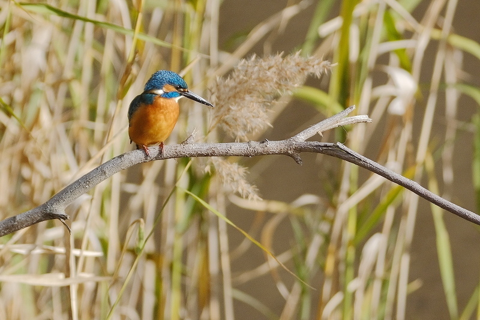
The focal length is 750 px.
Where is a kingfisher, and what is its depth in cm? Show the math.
Position in the image: (158, 109)
Opposite edges: (137, 148), (179, 75)
Apparent size = √((179 − 137)² + (148 − 75)²) = 84 px
Physical size ≈ 9.2 cm
Depth = focal length × physical size / apparent size = 750 × 9.2 / 84 = 82.1 cm
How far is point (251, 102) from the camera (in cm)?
69.8
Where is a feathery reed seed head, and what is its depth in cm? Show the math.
Position in the image: (258, 90)
Opposite edges: (214, 120), (316, 57)
Apparent size = √((316 − 214)² + (120 − 57)²) = 120 px
Physical size ≈ 11.2 cm
Depth = focal length × physical size / apparent size = 750 × 11.2 / 120 = 70.0 cm
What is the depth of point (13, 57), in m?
1.042
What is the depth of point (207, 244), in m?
1.064
